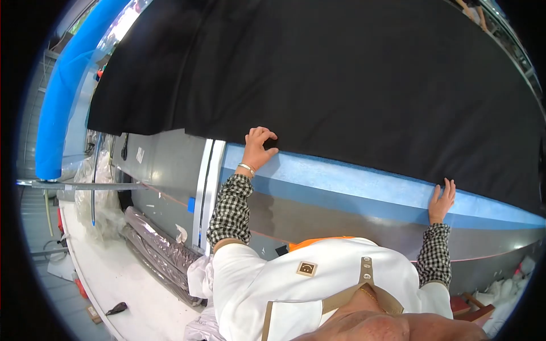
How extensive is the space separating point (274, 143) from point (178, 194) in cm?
46.3

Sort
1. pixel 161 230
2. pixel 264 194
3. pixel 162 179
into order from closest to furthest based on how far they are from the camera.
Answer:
1. pixel 264 194
2. pixel 162 179
3. pixel 161 230

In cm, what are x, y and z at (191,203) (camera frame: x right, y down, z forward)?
(-37.2, 13.7, 60.8)

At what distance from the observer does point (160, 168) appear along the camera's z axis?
67.3 cm

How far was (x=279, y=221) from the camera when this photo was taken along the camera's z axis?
0.553m

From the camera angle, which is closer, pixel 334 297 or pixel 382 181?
pixel 334 297

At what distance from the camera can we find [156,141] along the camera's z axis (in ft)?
2.301

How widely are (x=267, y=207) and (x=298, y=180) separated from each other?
5.42 inches

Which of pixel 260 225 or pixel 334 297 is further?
pixel 260 225

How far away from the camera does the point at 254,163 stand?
1.612 feet

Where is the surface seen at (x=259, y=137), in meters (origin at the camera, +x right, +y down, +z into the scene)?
(-0.077, -0.089, 0.502)

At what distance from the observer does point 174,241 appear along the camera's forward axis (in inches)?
57.13

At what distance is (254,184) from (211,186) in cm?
16.0

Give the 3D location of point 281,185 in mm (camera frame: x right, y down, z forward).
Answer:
(-14, 56, 556)

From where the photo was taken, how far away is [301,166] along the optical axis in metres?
0.544

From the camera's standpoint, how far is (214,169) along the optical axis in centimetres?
58.8

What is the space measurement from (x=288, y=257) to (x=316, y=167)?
0.313 meters

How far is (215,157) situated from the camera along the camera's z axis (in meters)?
0.587

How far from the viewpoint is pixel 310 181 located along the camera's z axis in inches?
21.09

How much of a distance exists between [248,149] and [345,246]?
0.372m

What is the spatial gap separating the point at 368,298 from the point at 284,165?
447 mm

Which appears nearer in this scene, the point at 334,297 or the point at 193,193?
the point at 334,297

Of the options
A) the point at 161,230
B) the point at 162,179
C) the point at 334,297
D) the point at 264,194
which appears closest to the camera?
the point at 334,297
